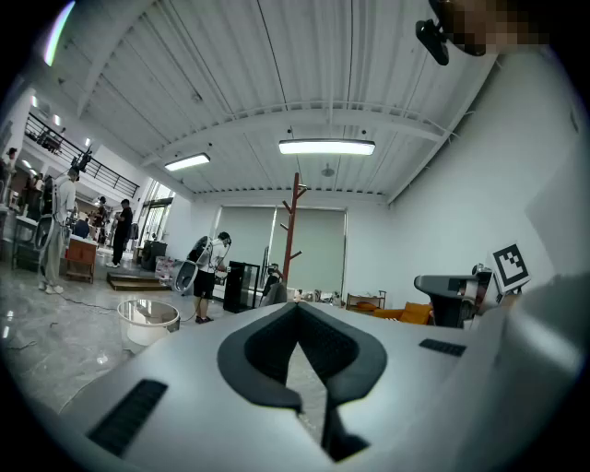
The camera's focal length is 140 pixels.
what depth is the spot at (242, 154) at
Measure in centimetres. Depth: 218.9 cm.
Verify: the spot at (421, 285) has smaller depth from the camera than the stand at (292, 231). Yes.
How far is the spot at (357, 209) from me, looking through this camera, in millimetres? The spot at (357, 209) sits about 2997 mm away.
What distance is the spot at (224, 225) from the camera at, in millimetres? Somewhere near 3622 mm.
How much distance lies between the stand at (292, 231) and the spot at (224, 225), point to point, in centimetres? roughly 342.4 cm
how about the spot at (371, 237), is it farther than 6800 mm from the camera No.
